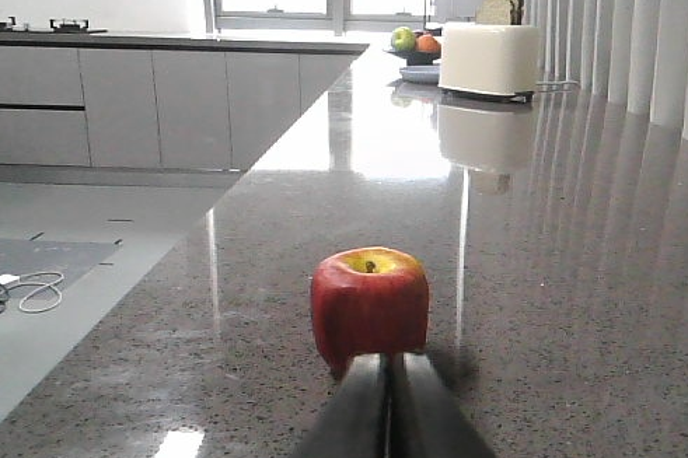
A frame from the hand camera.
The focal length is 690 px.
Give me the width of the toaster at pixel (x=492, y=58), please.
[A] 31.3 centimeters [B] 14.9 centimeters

B

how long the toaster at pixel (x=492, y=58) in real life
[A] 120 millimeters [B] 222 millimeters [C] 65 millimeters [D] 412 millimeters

B

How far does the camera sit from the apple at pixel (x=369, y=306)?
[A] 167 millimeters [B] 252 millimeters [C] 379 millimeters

C

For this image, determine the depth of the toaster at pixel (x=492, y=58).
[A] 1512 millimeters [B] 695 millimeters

A

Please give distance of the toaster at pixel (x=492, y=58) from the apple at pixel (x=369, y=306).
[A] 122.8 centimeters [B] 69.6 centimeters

A

